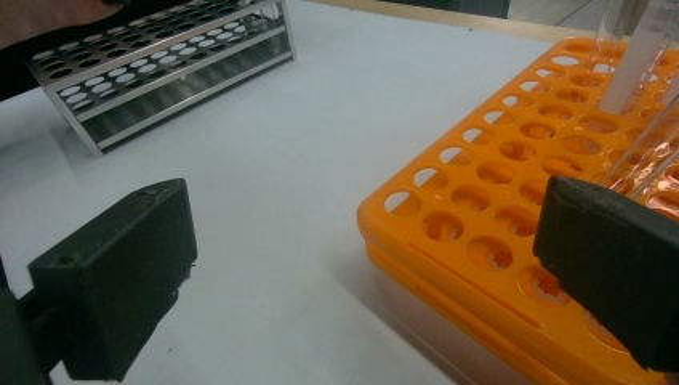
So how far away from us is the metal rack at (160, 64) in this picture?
34.7 centimetres
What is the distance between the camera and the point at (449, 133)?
20.0 centimetres
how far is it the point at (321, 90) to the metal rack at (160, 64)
16.2 centimetres
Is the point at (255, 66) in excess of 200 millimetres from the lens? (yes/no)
yes
